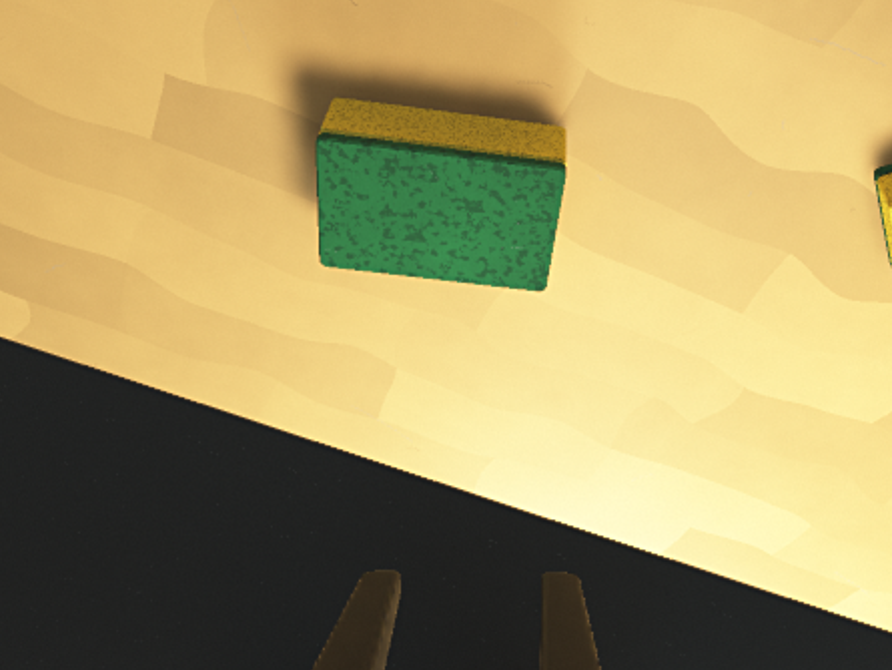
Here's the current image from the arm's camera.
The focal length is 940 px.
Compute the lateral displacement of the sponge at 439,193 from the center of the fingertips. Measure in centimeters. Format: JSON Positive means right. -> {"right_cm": -3.7}
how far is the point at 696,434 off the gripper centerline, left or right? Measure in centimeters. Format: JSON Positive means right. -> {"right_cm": 9.6}
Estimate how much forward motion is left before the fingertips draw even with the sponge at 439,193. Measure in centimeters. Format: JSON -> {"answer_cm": 28.8}
